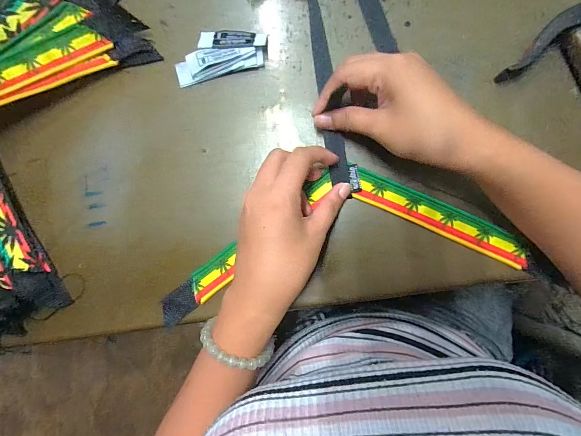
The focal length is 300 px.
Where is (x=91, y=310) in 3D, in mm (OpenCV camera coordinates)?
(-189, 88, 287)

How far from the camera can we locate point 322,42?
0.904 ft

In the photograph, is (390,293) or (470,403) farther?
(390,293)

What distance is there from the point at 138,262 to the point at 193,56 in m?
0.199

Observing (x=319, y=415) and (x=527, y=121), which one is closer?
(x=319, y=415)

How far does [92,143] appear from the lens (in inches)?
11.63

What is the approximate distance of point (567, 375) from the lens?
1.914ft

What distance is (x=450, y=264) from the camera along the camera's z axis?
26.6cm

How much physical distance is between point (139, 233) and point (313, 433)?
0.224 meters

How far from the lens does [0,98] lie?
0.881ft

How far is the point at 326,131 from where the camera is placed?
0.265m

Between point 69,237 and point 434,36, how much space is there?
39.1 centimetres

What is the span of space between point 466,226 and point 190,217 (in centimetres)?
24.8

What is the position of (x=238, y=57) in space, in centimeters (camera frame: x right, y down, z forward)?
(-4.8, -14.7, 27.7)

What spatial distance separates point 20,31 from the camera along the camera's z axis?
271 millimetres

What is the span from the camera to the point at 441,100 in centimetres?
19.7

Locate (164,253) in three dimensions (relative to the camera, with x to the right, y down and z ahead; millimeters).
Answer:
(-119, 34, 285)

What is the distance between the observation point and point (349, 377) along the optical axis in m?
0.190

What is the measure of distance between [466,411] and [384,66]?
0.210 metres

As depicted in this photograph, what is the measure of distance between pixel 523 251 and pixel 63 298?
0.418 meters

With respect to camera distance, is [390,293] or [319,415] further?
[390,293]
